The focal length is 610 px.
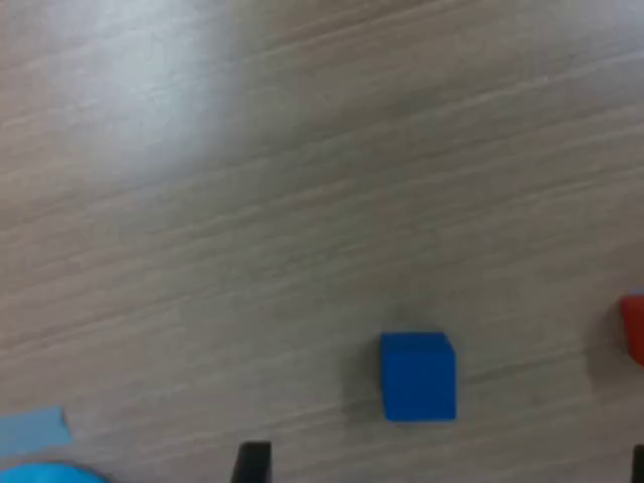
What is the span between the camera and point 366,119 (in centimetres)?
23.5

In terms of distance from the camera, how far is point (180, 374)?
0.249 m

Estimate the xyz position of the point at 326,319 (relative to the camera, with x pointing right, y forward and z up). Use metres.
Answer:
(0.002, 0.245, -0.030)

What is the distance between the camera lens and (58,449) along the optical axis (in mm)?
254

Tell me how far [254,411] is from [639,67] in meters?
0.198

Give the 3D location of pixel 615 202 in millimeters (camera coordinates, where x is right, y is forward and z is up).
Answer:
(112, 237, 16)

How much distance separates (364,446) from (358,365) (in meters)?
0.034

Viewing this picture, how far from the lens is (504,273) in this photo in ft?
0.792

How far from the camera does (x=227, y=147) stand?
0.779 ft

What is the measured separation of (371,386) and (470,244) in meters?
0.069

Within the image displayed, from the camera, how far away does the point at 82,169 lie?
0.786 feet

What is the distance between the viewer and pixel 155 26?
232 millimetres

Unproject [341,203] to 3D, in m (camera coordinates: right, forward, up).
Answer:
(0.008, 0.239, 0.016)

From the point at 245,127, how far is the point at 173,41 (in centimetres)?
4.1

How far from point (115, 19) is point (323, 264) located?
0.121m

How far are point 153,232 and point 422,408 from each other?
122mm

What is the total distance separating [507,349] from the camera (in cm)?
24.5

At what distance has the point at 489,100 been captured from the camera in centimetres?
23.3
